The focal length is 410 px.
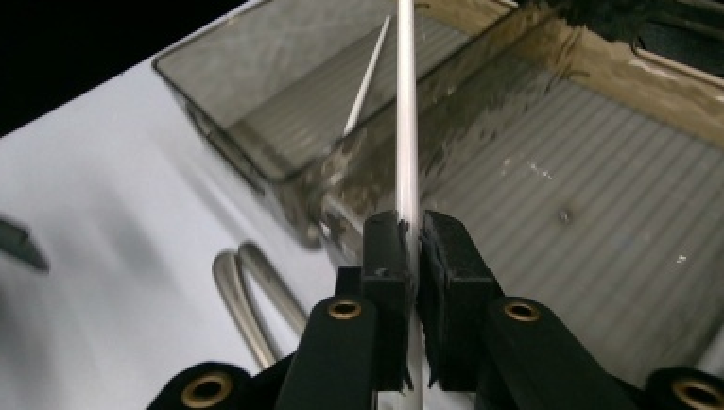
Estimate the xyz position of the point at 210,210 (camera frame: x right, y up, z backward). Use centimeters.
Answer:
(-10.9, -0.4, -29.9)

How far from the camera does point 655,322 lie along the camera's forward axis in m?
0.208

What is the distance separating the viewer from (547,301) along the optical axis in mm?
224

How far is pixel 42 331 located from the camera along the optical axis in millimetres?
264

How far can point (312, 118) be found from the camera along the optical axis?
0.337m

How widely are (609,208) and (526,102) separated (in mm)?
99

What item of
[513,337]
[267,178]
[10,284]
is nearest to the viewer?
[513,337]

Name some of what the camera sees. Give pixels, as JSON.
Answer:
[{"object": "long white chopstick", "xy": [405, 108]}]

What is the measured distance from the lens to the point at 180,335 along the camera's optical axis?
0.247 metres

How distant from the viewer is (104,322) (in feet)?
0.855

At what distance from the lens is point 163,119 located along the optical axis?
1.200 ft

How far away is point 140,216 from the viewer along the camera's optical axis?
0.307m

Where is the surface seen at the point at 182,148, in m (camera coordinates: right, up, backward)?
(-0.148, 0.047, -0.341)

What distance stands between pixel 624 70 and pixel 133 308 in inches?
14.79

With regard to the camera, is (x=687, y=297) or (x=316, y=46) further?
(x=316, y=46)

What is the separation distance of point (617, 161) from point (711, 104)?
0.226 feet

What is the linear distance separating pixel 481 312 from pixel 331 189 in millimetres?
158
